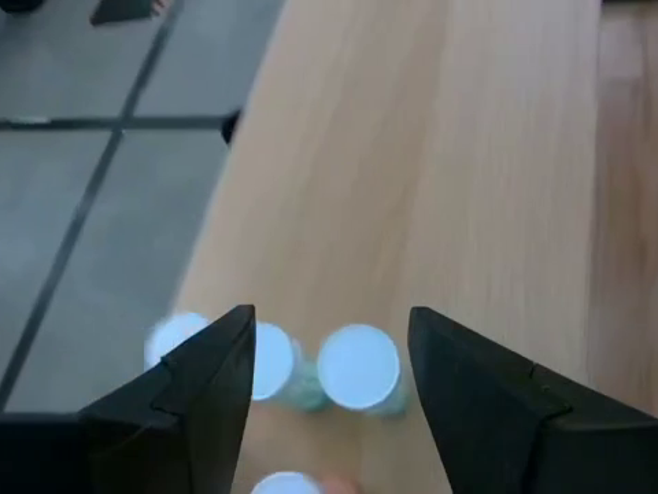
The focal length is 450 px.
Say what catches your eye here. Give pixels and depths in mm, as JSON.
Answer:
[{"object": "shelf board", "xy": [448, 163], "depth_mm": 218}]

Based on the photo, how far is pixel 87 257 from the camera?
1547 millimetres

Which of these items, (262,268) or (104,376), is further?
(104,376)

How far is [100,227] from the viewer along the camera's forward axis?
1585 mm

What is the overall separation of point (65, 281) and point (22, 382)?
0.359m

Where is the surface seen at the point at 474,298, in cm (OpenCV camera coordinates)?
(6.1, 2.2, 19.0)

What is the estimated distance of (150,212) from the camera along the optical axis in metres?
1.537

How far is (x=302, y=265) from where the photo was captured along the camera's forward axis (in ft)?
0.716

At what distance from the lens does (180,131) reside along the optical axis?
165.4 cm

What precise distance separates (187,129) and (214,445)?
172.9 cm

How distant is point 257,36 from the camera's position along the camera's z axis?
1.739m

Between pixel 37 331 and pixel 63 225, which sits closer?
pixel 37 331

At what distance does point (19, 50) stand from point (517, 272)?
9.501ft

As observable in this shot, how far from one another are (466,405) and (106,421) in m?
0.063

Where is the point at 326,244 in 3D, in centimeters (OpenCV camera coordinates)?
(-0.1, -0.1, 21.9)

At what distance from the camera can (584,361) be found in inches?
6.71

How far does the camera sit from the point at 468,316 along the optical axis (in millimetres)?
188
